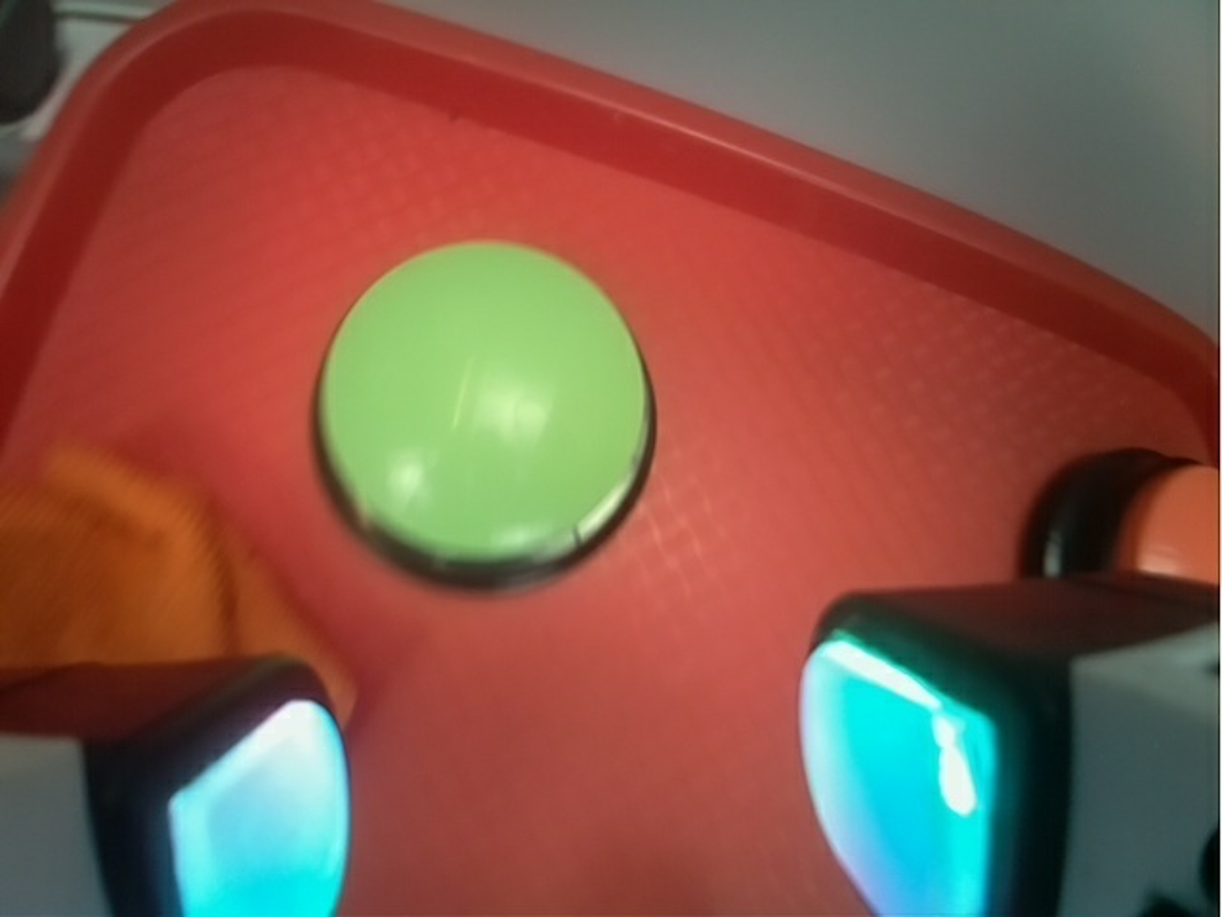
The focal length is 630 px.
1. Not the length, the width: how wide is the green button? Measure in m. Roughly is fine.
0.07 meters
